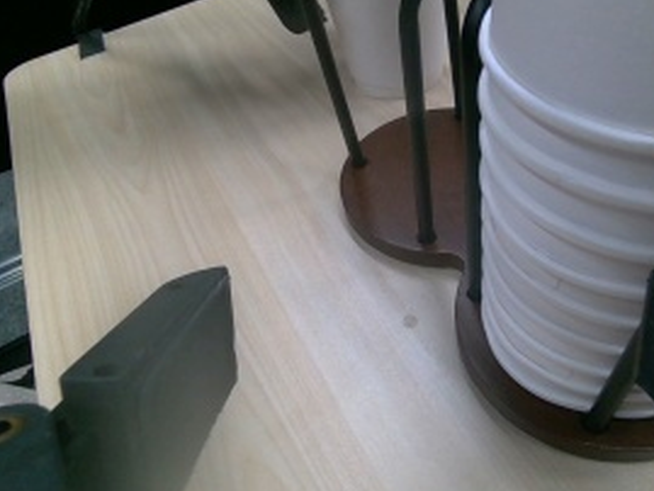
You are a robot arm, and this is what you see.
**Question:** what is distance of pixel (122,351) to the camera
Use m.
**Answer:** 0.074 meters

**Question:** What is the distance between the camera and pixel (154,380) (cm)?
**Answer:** 7.1 centimeters

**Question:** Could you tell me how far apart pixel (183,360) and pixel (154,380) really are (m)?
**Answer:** 0.009 meters

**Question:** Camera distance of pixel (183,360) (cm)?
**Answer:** 8.0 centimeters

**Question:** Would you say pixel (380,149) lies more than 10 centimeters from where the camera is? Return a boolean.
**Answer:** True

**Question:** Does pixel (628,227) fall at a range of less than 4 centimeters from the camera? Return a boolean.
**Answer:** False

